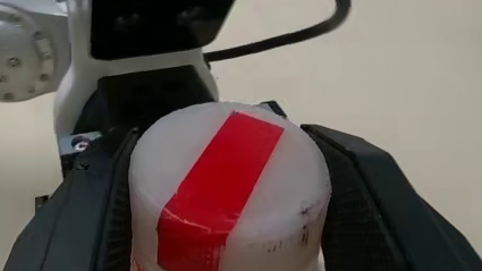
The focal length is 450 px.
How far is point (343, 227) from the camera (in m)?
0.077
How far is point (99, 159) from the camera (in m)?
0.082
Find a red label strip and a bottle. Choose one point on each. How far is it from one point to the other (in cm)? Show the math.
Red label strip: at (201, 213), depth ≈ 7.5 cm
Bottle: at (231, 191), depth ≈ 7.9 cm
Gap in the image plane ≈ 0.6 cm
Depth gap = 7.9 - 7.5 = 0.4 cm
Straight-line distance = sqrt(gap in the image plane^2 + depth gap^2) = sqrt(0.6^2 + 0.4^2) = 0.7 cm
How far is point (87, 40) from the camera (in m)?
0.137
